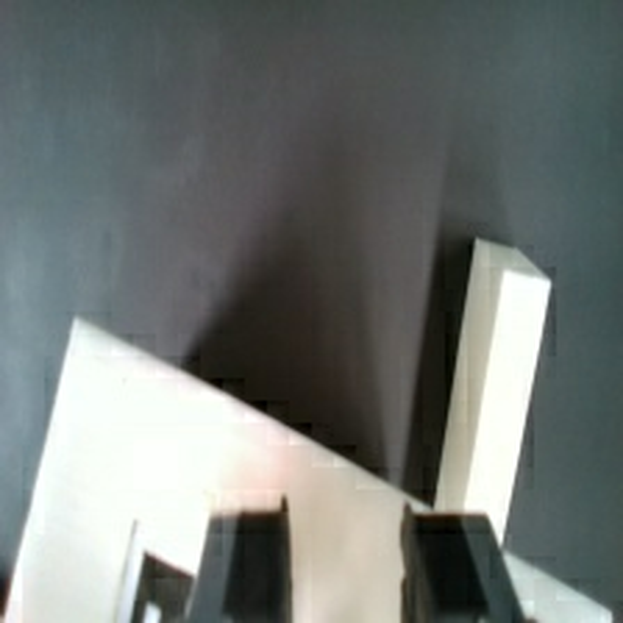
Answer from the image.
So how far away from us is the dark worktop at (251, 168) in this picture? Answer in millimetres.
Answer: The camera sees the dark worktop at (251, 168) at a depth of 195 millimetres.
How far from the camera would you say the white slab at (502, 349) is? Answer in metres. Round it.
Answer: The distance from the camera to the white slab at (502, 349) is 0.18 metres.
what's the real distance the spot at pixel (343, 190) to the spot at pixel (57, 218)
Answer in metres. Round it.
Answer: The 3D distance between the spot at pixel (343, 190) and the spot at pixel (57, 218) comes to 0.13 metres.
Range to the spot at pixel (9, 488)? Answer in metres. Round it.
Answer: The range from the camera to the spot at pixel (9, 488) is 0.22 metres.
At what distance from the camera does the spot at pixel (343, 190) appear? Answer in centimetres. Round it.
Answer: The camera is separated from the spot at pixel (343, 190) by 20 centimetres.
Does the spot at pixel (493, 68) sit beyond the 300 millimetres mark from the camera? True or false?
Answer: False.
